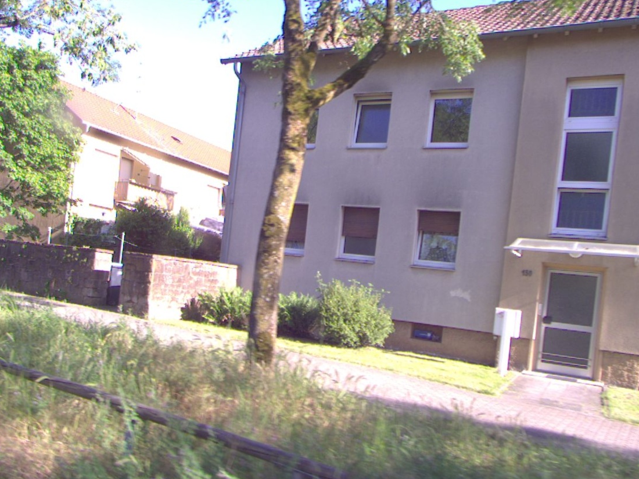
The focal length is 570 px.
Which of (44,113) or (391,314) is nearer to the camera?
(391,314)

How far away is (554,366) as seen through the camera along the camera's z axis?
12075 mm

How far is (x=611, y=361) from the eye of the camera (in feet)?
37.4

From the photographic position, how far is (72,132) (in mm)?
26480

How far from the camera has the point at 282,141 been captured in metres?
6.04

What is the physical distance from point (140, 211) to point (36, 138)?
200 inches

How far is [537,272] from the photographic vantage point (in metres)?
12.2

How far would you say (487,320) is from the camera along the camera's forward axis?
41.9ft

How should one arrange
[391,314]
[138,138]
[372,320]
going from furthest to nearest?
1. [138,138]
2. [391,314]
3. [372,320]

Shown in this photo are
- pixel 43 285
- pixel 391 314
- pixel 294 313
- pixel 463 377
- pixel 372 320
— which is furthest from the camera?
pixel 43 285

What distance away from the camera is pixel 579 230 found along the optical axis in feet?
39.8

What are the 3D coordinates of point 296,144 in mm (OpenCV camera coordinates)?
(-238, -937, 6004)

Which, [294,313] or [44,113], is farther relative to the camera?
[44,113]

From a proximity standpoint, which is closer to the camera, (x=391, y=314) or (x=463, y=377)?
(x=463, y=377)

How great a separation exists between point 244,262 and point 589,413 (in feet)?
32.6

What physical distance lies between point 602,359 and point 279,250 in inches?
338

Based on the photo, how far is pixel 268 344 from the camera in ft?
18.6

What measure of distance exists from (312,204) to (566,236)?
619 cm

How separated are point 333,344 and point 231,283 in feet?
14.0

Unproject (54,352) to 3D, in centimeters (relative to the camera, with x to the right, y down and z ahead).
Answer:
(-275, 113, 585)

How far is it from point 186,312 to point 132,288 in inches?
57.8

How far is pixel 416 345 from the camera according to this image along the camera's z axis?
13.5 meters

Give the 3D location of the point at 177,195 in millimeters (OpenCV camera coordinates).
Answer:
(-8759, -2533, 35514)
